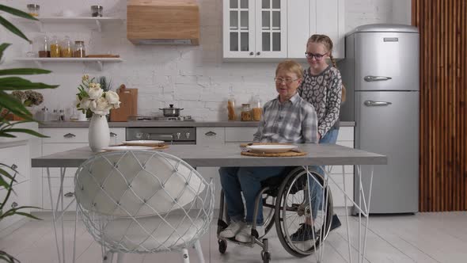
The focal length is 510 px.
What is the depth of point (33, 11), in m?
4.676
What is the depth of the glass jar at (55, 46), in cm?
473.0
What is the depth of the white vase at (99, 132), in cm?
247.3
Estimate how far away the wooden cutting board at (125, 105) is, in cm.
478.5
